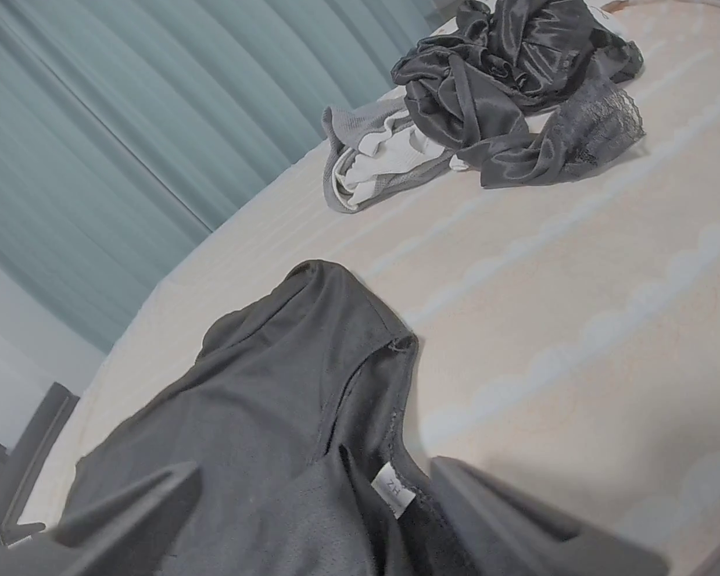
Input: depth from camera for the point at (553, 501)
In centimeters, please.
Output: 8.6 centimeters
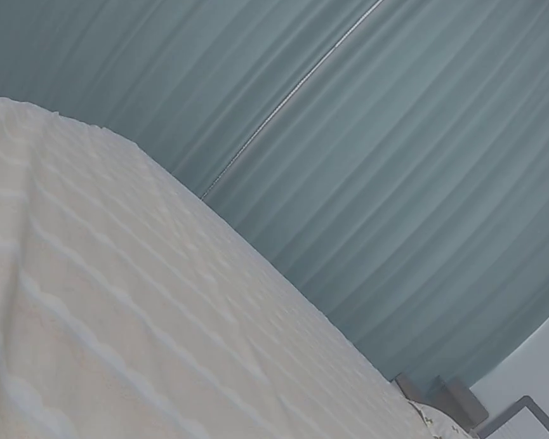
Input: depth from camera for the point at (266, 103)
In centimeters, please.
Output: 147.5 centimeters
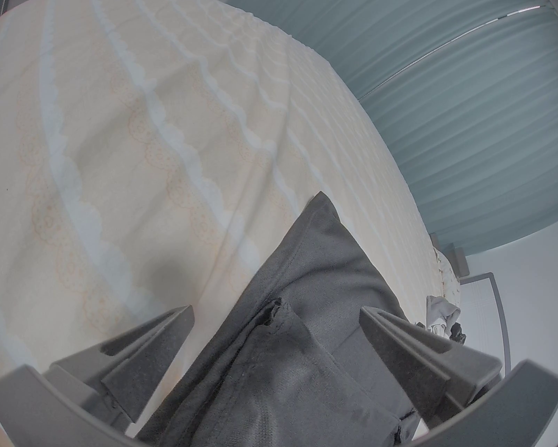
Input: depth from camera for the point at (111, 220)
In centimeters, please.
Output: 7.6 centimeters
